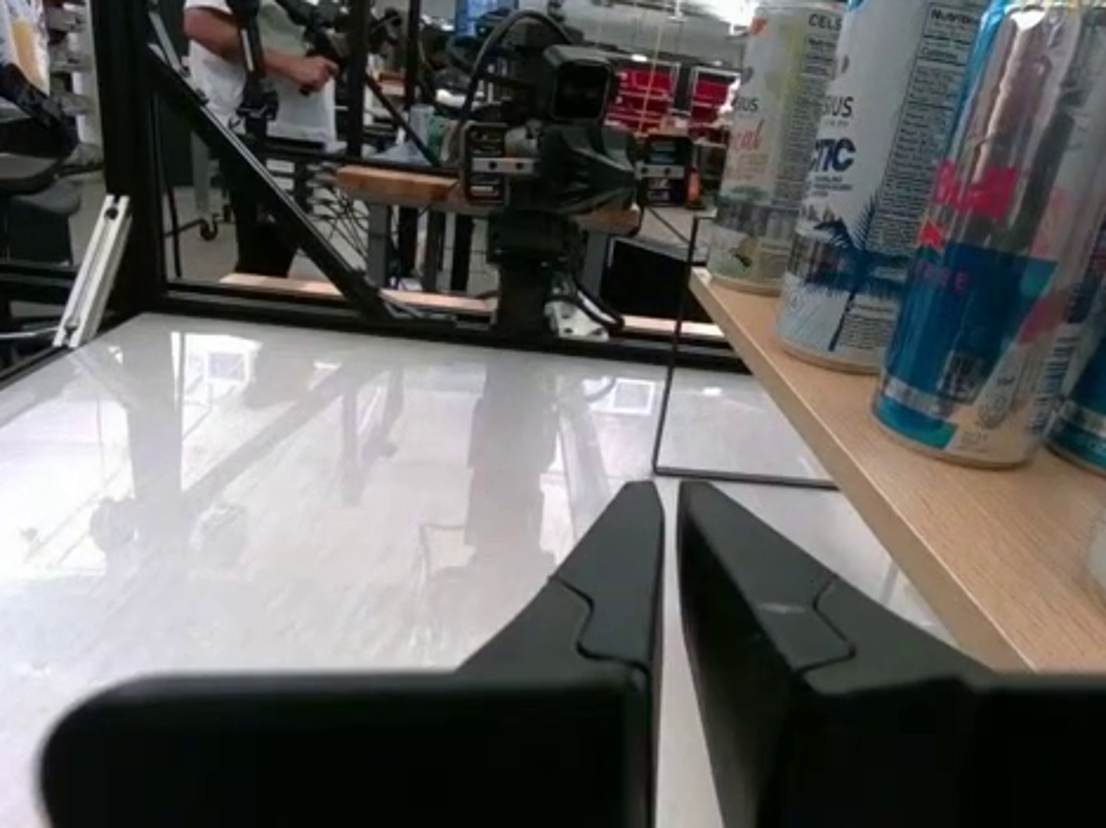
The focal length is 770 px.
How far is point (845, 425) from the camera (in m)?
0.253
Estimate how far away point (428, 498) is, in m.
0.450
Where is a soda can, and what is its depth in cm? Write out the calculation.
Location: (1081, 46)
Edges: (938, 179), (1098, 237)
Size in the image = sqrt((1098 - 938)^2 + (237 - 179)^2) = 170 px
Actual size: about 4.7 cm
Distance = focal length * actual size / size in the image = 770 * 4.7 / 170 = 21.3 cm
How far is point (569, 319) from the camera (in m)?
0.790
